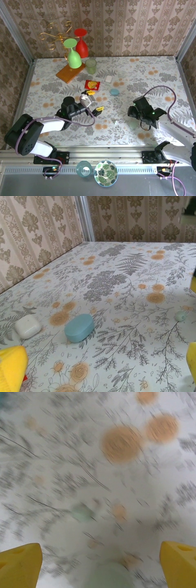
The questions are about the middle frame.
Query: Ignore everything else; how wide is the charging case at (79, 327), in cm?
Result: about 6 centimetres
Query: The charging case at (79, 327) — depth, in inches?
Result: about 11 inches
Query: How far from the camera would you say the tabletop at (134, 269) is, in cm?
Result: about 48 centimetres
